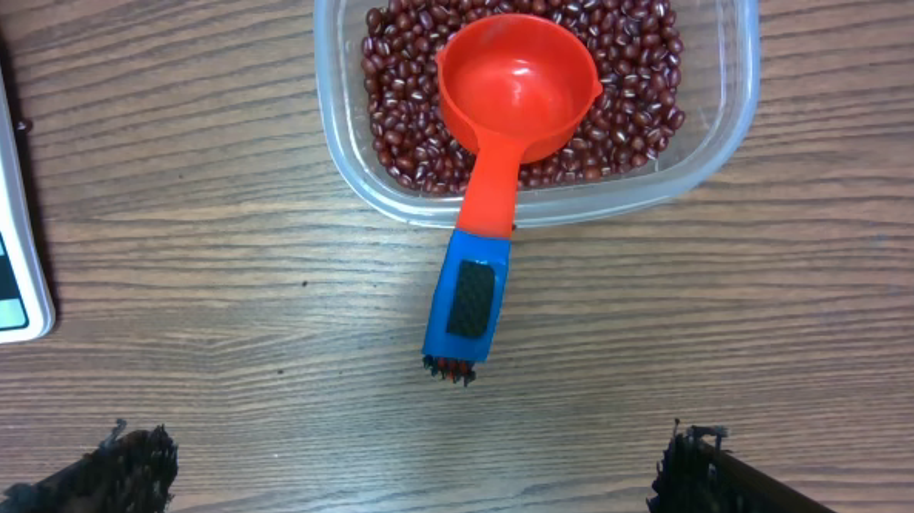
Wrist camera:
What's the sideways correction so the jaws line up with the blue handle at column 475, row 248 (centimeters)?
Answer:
Looks like 1.9 cm to the right.
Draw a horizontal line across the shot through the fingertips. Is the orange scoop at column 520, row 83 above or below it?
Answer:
In the shot, the orange scoop at column 520, row 83 is above the fingertips.
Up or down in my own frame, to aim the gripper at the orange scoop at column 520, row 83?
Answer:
Shift up.
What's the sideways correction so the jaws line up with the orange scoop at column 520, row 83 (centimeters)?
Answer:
Looks like 4.3 cm to the right.
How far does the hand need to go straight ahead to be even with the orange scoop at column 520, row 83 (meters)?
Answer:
Approximately 0.170 m.
